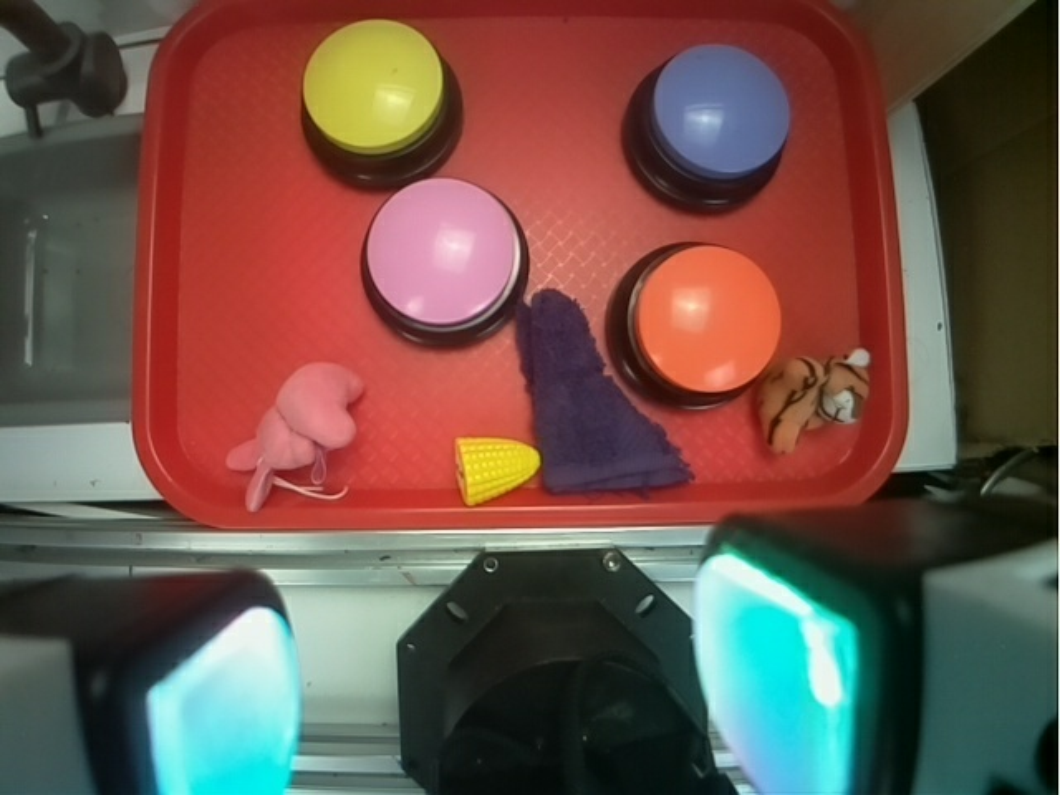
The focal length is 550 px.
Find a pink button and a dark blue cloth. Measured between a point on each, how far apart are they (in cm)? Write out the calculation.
Pink button: at (443, 254), depth ≈ 26.5 cm
Dark blue cloth: at (583, 408), depth ≈ 28.4 cm
Offset across the image ≈ 10.3 cm
Depth offset = 28.4 - 26.5 = 1.9 cm
Straight-line distance = sqrt(offset across the image^2 + depth offset^2) = sqrt(10.3^2 + 1.9^2) = 10.5 cm
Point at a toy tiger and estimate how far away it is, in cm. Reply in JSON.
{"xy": [810, 398], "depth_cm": 27.4}
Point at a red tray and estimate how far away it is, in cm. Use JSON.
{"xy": [216, 297], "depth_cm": 29.0}
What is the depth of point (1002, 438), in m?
0.285
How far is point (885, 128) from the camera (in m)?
0.284
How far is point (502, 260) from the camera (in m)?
0.267
